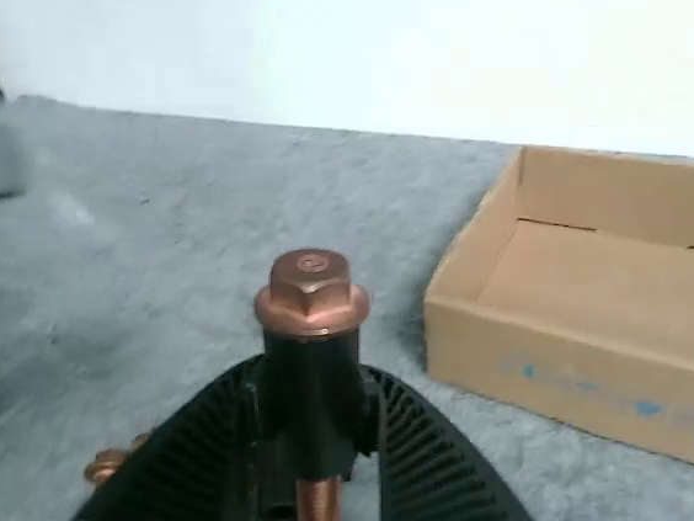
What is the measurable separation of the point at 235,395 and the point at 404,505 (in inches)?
1.58

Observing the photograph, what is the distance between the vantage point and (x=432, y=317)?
0.762ft

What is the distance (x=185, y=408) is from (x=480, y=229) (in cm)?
21.5

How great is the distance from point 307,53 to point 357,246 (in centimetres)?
21.9

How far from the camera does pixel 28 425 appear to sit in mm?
264

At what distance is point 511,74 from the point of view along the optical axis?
0.43m

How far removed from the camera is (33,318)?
0.33 m

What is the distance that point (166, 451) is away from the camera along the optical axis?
90mm

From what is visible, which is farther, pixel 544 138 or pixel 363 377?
pixel 544 138

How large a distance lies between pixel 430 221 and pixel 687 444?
20.2cm

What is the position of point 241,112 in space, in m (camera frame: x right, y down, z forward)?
(-0.104, -0.147, 0.552)

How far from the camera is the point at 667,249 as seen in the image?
31.9 centimetres

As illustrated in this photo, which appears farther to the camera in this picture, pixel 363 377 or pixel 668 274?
pixel 668 274

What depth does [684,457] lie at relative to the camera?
0.695 ft

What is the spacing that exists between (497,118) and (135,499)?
42.9 centimetres

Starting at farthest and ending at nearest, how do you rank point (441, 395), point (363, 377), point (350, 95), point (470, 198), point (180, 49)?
1. point (180, 49)
2. point (350, 95)
3. point (470, 198)
4. point (441, 395)
5. point (363, 377)

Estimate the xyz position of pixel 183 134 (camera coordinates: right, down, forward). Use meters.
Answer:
(-0.157, -0.121, 0.537)

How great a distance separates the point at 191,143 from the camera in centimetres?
51.8

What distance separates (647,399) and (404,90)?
33.5cm

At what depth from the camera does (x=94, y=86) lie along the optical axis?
24.21 inches

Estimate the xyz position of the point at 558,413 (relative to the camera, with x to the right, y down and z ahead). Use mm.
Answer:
(88, 64, 231)

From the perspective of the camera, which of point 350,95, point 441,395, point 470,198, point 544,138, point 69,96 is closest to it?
point 441,395

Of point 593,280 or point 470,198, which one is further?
point 470,198
